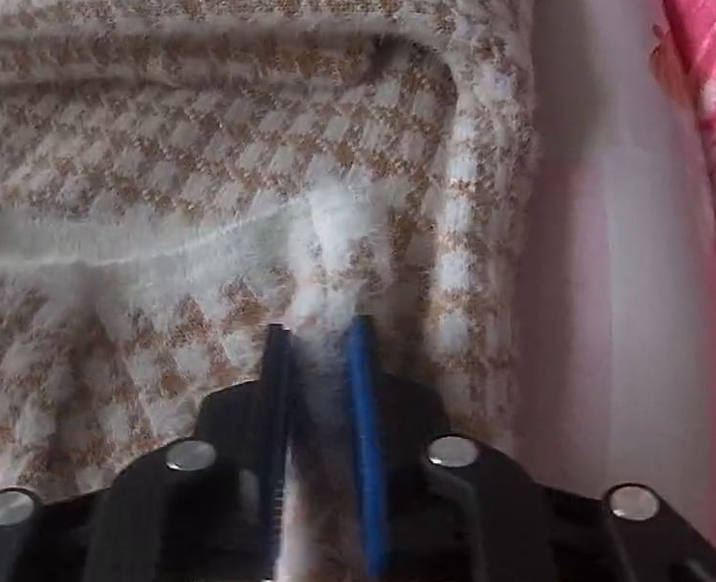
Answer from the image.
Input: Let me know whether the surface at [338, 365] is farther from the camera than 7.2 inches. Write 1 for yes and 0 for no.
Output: 0
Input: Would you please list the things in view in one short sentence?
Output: I can see a fuzzy brown-and-white patterned garment or cloth, a black gripper with blue-lined jaws, a pale surface, and something bright pink at the right edge.
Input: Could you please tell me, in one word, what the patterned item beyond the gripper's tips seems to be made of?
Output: Fabric
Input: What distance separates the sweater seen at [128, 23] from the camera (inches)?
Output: 5.7
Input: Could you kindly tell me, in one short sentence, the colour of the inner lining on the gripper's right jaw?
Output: The lining on the right jaw is blue.
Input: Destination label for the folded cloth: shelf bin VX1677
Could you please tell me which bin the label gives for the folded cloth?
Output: Shelf bin VX1677
